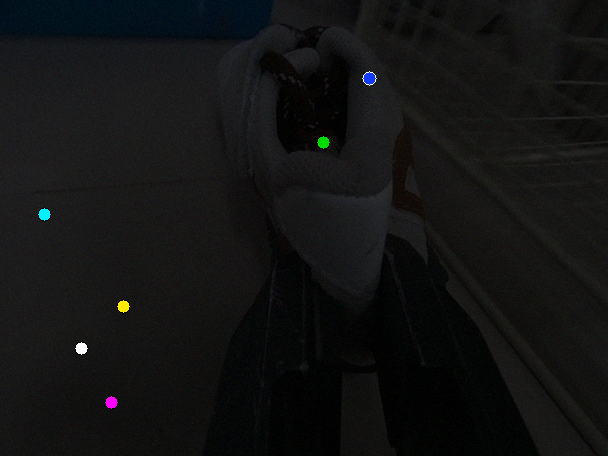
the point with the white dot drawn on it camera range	10.2 cm
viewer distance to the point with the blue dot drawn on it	9.2 cm
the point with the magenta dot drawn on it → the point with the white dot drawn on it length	1.9 cm
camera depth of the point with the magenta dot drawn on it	9.3 cm
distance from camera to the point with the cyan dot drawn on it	13.0 cm
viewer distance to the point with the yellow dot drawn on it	11.2 cm
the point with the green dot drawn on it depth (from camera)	9.8 cm
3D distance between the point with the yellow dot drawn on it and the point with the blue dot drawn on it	9.5 cm
